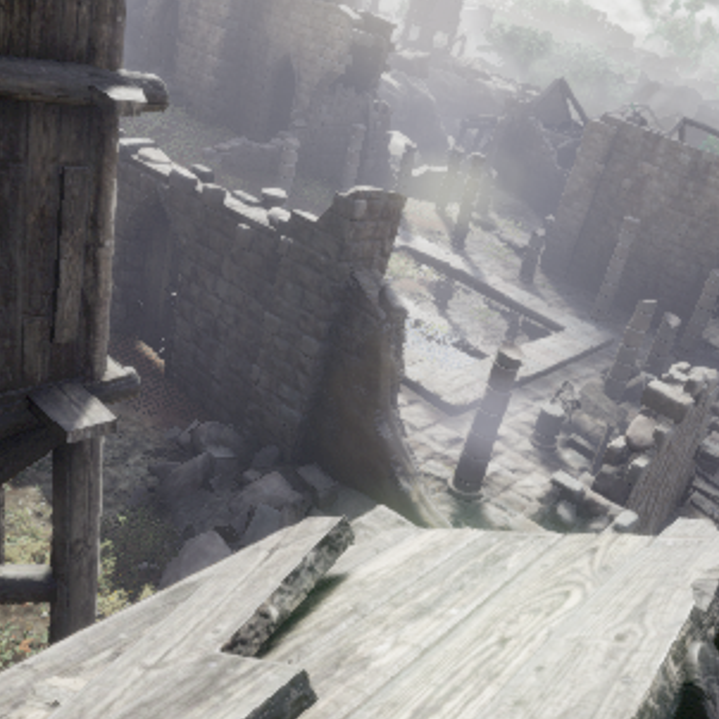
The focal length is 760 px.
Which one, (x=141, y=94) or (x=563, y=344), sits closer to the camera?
(x=141, y=94)

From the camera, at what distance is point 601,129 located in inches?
1114

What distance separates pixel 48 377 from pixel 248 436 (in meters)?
7.34

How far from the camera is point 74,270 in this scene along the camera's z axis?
22.5 ft

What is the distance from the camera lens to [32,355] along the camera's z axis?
701 centimetres

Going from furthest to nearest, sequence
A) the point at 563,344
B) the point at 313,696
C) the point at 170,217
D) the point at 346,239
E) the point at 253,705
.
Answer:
the point at 563,344 > the point at 170,217 > the point at 346,239 > the point at 313,696 > the point at 253,705

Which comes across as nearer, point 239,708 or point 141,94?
point 239,708

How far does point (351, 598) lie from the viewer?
3.51 m

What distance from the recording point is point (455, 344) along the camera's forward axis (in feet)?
75.7

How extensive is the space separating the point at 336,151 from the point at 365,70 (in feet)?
12.3

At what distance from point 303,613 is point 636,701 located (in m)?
1.75

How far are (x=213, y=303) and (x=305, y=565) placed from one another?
477 inches

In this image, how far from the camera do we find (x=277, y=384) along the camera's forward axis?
1388 cm

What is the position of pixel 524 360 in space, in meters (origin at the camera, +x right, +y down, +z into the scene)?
(4.85, -0.03, 21.60)

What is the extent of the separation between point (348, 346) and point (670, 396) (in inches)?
215

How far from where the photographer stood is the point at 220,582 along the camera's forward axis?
3531mm

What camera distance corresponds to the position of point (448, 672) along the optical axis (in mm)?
2625

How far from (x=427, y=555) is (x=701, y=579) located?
4.82ft

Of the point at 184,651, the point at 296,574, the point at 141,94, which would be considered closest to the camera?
the point at 184,651

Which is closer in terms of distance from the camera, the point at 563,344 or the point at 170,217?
the point at 170,217

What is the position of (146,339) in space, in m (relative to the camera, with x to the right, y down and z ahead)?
(-4.55, -0.55, 17.60)

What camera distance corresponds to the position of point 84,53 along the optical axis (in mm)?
6083

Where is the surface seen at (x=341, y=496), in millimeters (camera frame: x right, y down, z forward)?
(-209, 2234, 13245)
